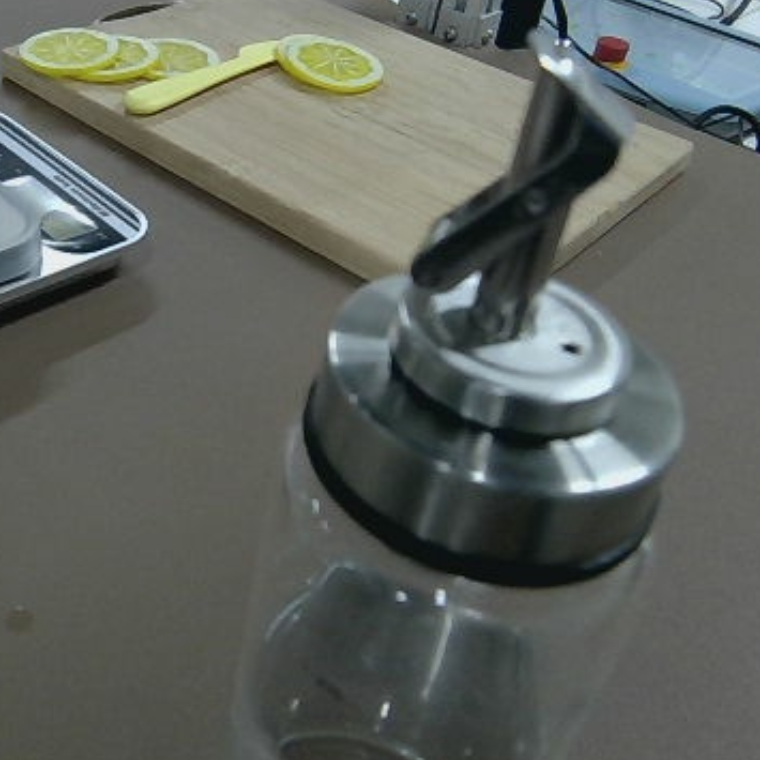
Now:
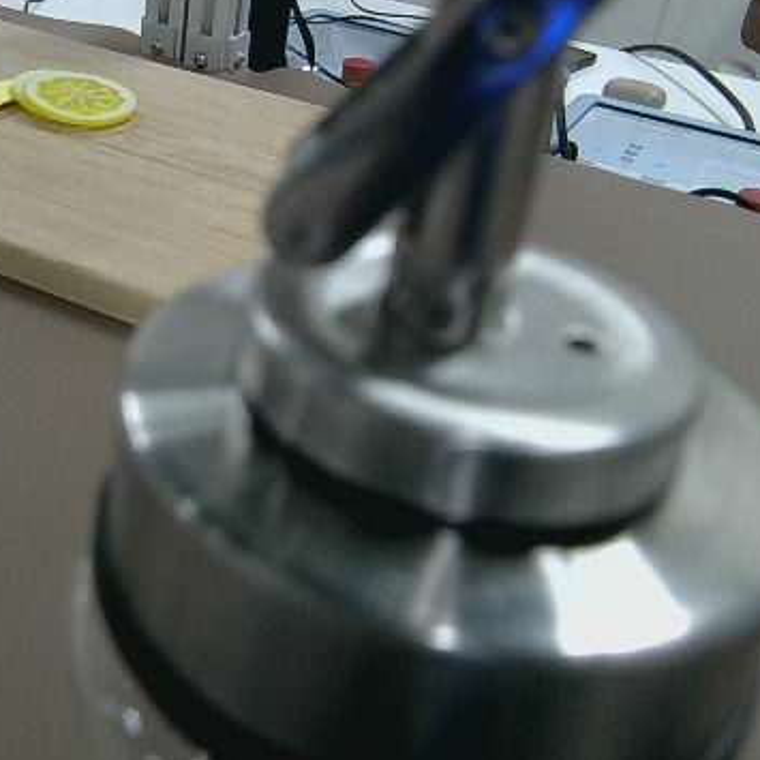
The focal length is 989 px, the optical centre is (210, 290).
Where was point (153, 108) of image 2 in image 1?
[397, 79]
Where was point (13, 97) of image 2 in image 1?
[276, 58]
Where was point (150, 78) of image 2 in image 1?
[400, 49]
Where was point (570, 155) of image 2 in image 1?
out of view
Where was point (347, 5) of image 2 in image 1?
out of view
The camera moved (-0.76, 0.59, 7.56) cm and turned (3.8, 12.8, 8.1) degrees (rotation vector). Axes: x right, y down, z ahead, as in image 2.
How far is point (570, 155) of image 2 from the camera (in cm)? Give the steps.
Same point in image 1: out of view, so can't triangulate
Depth by eye: about 63.8 cm
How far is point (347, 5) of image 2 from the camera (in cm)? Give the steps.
Same point in image 1: out of view, so can't triangulate
Depth by eye: about 121.4 cm
